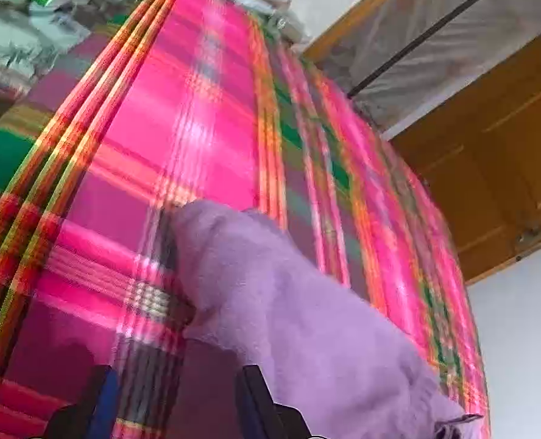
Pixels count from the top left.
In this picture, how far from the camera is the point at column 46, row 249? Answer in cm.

Around 13.6cm

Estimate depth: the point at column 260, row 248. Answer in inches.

Around 7.1in

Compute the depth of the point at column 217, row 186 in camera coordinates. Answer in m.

Around 0.243m

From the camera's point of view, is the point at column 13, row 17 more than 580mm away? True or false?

False

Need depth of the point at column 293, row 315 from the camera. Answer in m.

Around 0.179m

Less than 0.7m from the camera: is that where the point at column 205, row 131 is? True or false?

True

